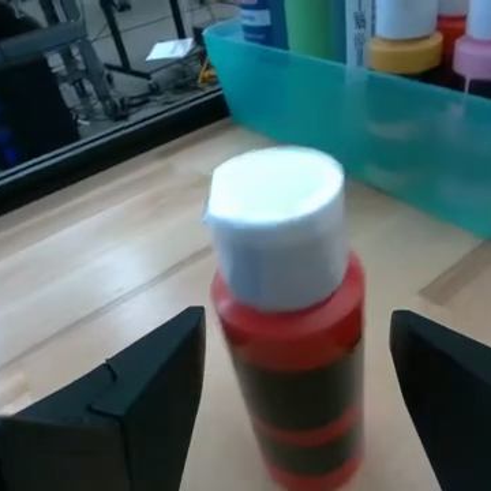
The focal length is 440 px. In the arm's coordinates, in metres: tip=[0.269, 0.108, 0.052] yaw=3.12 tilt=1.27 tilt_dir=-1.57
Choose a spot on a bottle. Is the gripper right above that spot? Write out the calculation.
Bottle: pixel (287, 356)
Spot straight below the gripper: (299, 326)
Gap right in the picture ≈ -0.004 m
Gap up in the picture ≈ -0.019 m
Picture right, in the arm's axes = (cos(yaw), sin(yaw)) = (cos(3.12), sin(3.12)) = (-1.000, 0.022)
Picture up, in the arm's axes = (-sin(yaw), cos(yaw)) = (-0.022, -1.000)
Move = gap right * picture right + gap up * picture up = -0.004 * (-1.000, 0.022) + (-0.019) * (-0.022, -1.000) = (0.004, 0.019) m
Target = tip + move = (0.269, 0.108) + (0.004, 0.019) = (0.273, 0.127) m
Distance to move = sqrt(0.004^2 + 0.019^2) = 0.019 m
Lined up (within 0.02 m)? 0.019 < 0.02, so yes
